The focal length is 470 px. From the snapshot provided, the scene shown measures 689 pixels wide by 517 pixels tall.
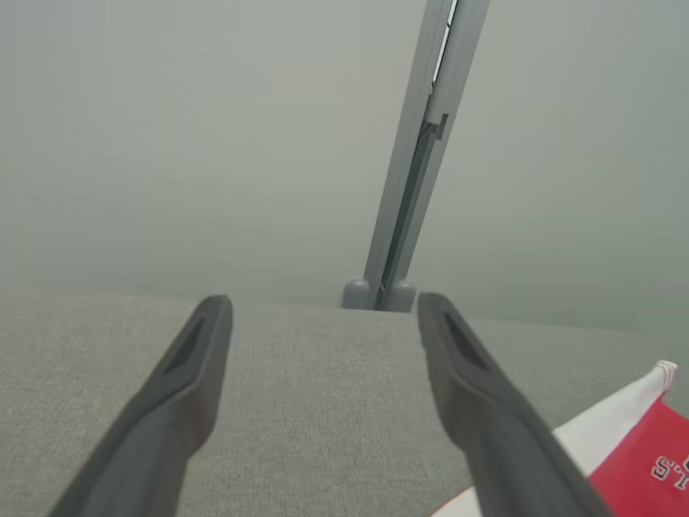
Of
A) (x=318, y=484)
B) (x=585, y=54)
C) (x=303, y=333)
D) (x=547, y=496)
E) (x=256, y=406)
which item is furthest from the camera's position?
(x=585, y=54)

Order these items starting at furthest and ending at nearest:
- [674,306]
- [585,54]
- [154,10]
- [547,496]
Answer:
[674,306]
[585,54]
[154,10]
[547,496]

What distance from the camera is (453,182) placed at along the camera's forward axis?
68.2cm

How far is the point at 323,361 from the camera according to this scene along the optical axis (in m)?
0.360

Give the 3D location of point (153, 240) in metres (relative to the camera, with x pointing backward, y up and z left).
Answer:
(-0.667, 0.025, 0.277)

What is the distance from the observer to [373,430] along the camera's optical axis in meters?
0.299

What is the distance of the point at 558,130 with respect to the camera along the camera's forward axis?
25.72 inches

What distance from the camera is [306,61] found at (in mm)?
570

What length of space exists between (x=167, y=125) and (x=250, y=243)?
7.66 inches

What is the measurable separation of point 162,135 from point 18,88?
0.173m

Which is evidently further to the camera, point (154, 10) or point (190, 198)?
point (190, 198)

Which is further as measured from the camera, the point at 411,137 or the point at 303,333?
the point at 411,137

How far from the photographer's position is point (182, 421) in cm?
7.3

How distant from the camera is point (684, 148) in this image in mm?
678

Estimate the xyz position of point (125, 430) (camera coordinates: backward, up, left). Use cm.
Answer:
(-6.6, -2.5, 3.2)

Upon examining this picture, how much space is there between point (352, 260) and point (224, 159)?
23.8cm

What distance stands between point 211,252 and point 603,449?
55.0 cm

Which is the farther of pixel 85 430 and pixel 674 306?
pixel 674 306

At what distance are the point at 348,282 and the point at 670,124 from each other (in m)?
0.510

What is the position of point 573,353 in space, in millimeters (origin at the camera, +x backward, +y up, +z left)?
(-433, -89, -212)

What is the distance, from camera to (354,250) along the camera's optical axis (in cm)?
70.7

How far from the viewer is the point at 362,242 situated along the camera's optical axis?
702 mm

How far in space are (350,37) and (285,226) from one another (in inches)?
10.31
